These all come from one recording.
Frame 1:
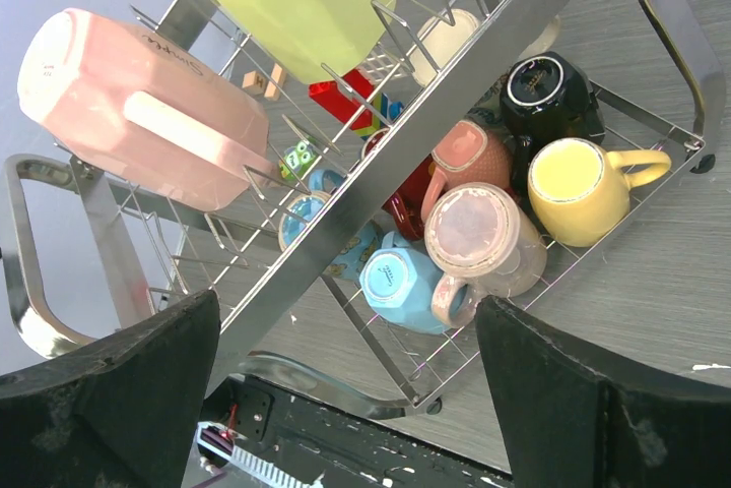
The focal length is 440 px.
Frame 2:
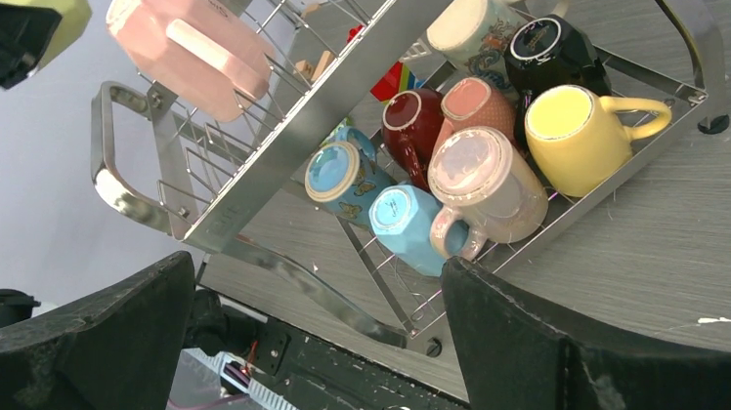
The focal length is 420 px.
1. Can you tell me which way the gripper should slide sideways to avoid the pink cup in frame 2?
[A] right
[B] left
A
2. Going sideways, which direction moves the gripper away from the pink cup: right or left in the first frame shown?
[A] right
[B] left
A
